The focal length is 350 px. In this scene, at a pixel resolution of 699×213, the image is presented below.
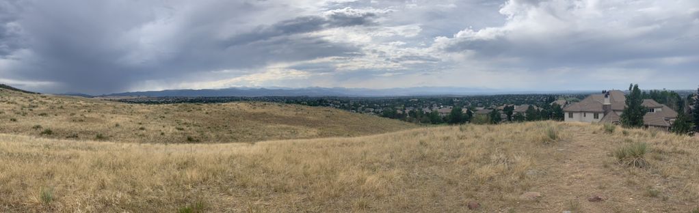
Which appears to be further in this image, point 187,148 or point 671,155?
point 187,148

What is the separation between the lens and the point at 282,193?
729 cm

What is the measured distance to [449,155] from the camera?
35.9ft

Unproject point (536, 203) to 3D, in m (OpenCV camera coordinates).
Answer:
(3.60, 1.86, 6.79)

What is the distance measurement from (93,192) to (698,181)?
1184cm

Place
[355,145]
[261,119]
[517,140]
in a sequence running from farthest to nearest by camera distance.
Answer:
[261,119]
[355,145]
[517,140]

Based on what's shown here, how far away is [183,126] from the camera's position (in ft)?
108

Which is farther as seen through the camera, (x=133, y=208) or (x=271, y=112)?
(x=271, y=112)

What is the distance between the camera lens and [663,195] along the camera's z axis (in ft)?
21.7

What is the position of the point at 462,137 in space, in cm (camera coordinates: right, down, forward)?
(465, 129, 1458)

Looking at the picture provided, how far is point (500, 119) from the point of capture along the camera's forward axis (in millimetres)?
75812

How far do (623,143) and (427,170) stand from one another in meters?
6.58

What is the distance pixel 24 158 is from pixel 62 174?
2.92 metres

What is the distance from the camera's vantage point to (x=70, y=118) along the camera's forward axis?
1173 inches

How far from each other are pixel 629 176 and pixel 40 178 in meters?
12.4

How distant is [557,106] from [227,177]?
72.6 m

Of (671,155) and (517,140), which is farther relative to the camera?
(517,140)

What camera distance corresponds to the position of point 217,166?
28.9ft

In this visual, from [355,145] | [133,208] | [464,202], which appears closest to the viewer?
[133,208]

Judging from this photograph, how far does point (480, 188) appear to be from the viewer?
307 inches

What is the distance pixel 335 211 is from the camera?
6465mm

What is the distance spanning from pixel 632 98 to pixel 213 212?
62.1 metres

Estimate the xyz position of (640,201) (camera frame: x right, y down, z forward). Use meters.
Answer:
(5.36, 1.76, 6.49)
